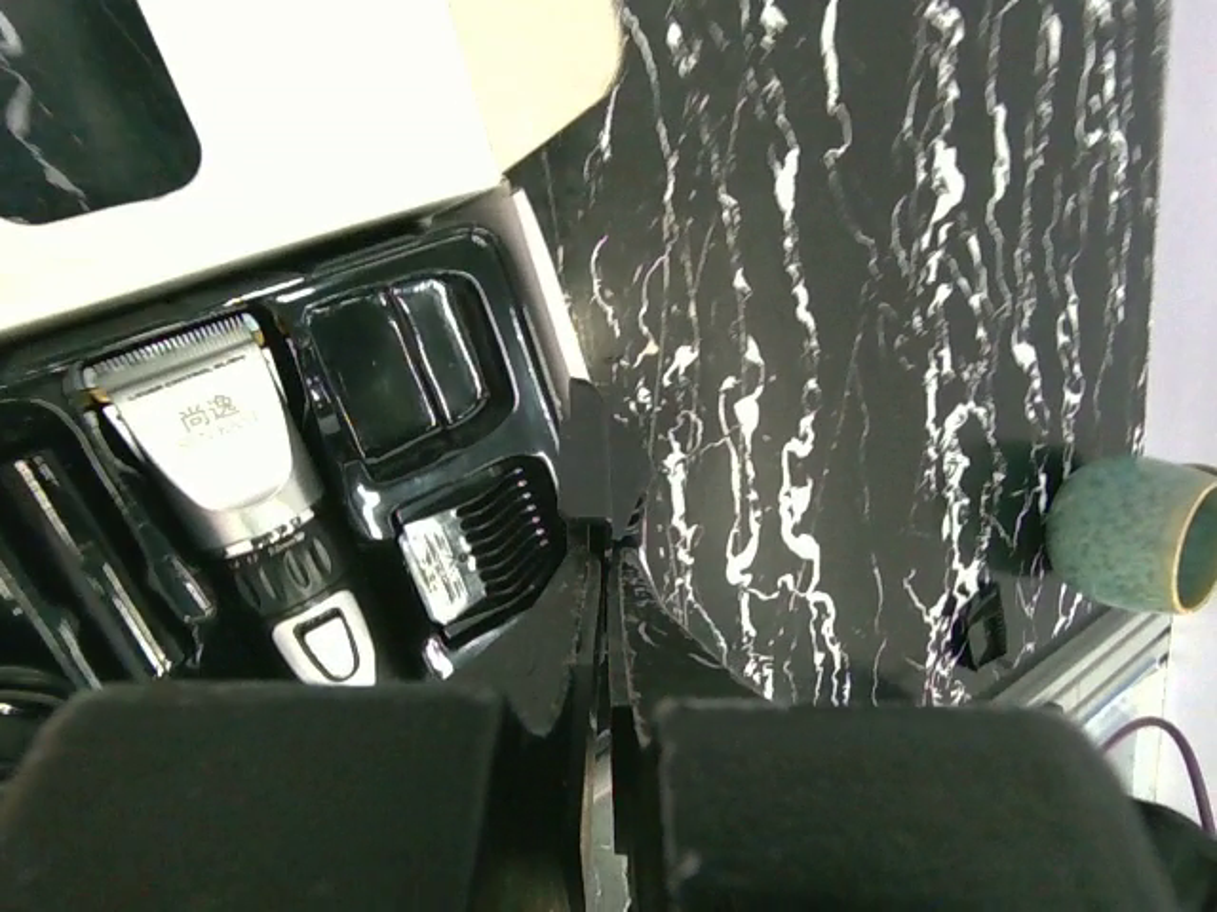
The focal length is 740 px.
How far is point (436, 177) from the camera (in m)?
0.20
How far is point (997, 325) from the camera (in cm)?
45.9
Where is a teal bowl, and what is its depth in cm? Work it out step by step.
Pixel: (1130, 517)
Edges: (1131, 456), (1131, 608)
Apparent span = 608 - 456 = 152 px
Physical span ≈ 10.3 cm
Distance from the camera = focal length × physical span / apparent span = 740 × 10.3 / 152 = 50.1 cm
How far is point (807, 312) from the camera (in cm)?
36.6
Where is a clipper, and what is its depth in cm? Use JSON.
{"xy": [193, 399], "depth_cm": 19.3}
